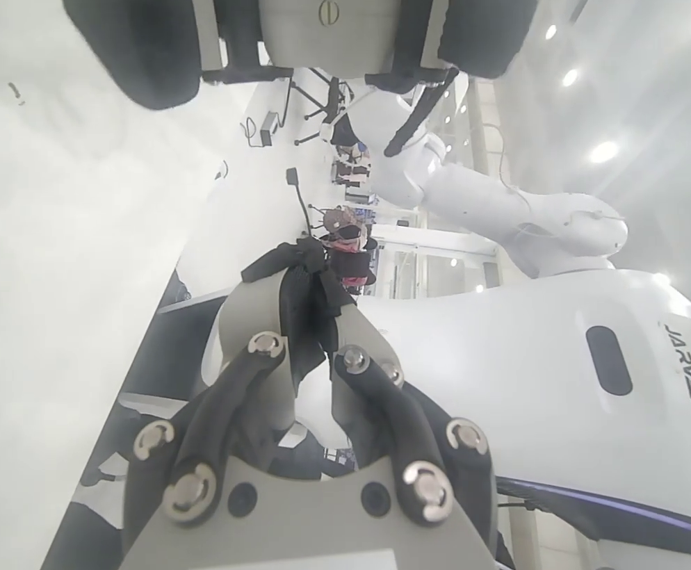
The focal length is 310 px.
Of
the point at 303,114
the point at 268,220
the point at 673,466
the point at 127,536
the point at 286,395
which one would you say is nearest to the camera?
the point at 127,536

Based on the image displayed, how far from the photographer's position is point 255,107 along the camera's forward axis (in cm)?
214.7

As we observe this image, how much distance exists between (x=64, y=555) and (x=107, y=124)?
1.007 m

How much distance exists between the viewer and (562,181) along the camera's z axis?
501.4cm

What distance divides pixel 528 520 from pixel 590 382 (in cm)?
530.7

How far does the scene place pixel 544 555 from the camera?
4.112 m

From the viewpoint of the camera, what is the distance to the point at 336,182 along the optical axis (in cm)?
519.6

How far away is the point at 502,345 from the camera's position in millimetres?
384

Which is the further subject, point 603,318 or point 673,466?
point 603,318

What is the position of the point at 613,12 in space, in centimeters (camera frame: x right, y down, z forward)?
(340.6, -350.7, 426.8)

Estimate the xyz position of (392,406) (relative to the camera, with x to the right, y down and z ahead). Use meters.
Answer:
(0.011, 0.030, 0.080)

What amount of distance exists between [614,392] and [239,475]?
38.6cm

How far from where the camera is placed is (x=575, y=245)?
0.459 m

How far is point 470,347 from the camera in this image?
1.285 ft

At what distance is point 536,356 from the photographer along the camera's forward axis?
36.7cm

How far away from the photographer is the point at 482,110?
555.0 cm

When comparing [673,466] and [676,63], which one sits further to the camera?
[676,63]

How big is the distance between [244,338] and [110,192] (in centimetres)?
23.8

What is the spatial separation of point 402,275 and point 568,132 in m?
3.231

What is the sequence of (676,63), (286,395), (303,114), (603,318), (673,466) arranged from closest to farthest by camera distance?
1. (286,395)
2. (673,466)
3. (603,318)
4. (303,114)
5. (676,63)

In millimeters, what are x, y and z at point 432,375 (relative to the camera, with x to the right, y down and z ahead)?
(99, 107, 381)

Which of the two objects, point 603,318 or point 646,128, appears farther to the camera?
point 646,128

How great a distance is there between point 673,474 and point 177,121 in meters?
0.575
